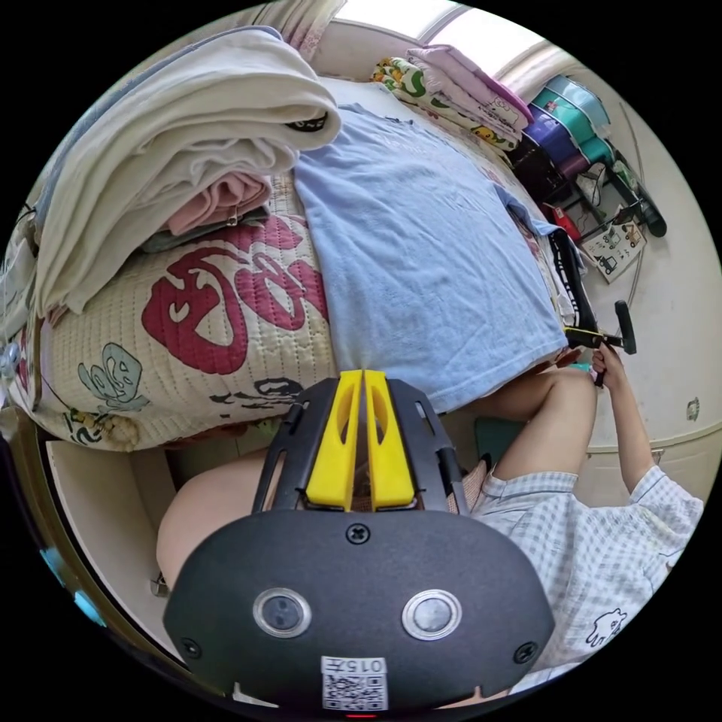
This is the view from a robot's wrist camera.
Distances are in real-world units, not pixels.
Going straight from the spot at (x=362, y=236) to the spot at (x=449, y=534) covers 252 millimeters.
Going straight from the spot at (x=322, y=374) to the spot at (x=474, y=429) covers 972 millimeters.
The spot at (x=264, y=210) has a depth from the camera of 176 millimeters.
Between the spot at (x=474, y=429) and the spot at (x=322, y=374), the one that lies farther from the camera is the spot at (x=474, y=429).
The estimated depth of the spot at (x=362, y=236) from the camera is 207 millimeters.
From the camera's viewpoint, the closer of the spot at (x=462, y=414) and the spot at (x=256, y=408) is the spot at (x=256, y=408).
